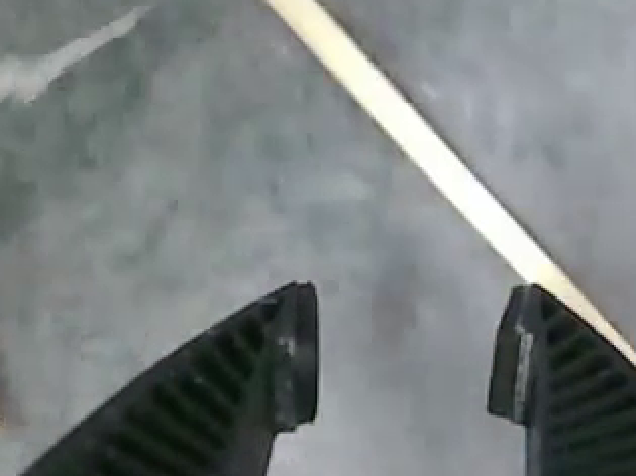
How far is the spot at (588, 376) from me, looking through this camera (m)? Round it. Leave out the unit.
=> 0.11
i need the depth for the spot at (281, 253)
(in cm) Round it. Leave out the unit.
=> 15
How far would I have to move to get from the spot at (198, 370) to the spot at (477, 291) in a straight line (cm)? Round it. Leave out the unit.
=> 6
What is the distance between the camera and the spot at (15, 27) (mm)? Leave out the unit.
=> 142
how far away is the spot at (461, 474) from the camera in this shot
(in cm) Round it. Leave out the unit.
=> 17
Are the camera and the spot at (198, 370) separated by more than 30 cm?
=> no
